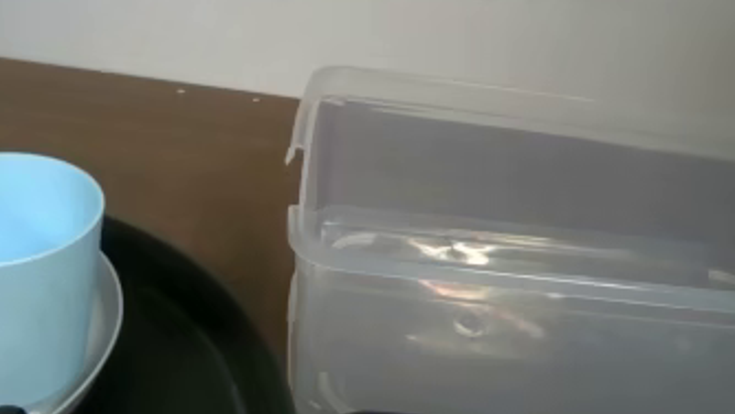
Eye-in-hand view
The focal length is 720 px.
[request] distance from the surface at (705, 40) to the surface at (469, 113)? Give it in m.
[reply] That's roughly 0.301 meters.
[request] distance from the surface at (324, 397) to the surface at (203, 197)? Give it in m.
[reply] That's roughly 0.211 meters.
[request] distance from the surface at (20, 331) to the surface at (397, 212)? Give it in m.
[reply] That's roughly 0.237 meters.
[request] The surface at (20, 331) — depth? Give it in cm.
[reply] About 26.1 centimeters.
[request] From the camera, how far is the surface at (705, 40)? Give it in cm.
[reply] It's 59.2 centimeters away.
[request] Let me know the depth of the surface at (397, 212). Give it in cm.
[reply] I'd estimate 44.4 centimeters.
